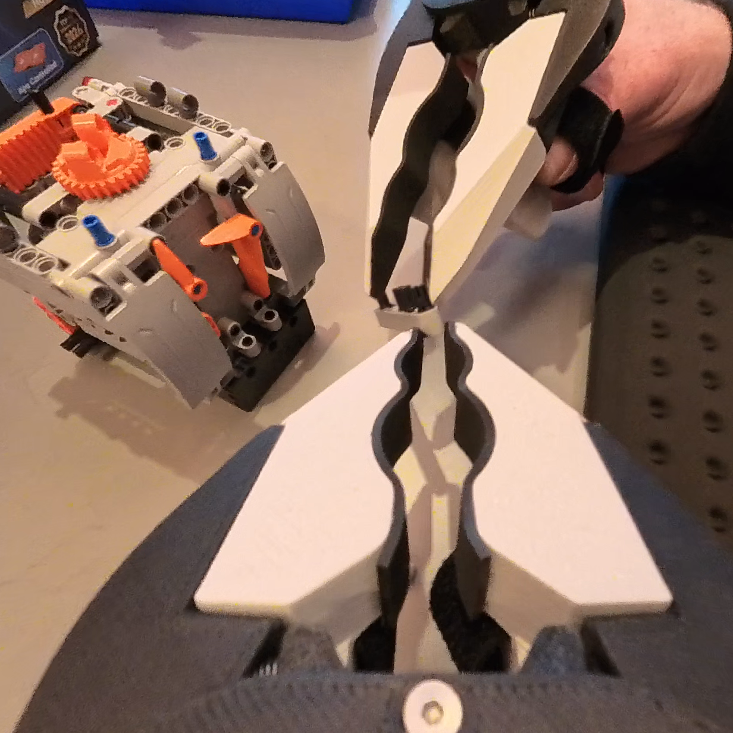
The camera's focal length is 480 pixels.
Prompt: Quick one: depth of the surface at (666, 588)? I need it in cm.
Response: I'd say 5.9cm.

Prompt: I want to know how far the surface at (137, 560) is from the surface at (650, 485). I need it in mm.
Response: Close to 80mm.

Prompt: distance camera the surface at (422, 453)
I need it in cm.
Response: About 21.8cm from the camera.

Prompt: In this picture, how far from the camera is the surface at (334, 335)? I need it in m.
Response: Roughly 0.259m.

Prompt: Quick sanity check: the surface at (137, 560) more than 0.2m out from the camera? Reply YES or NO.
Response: NO

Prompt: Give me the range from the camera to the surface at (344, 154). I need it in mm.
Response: About 338mm.

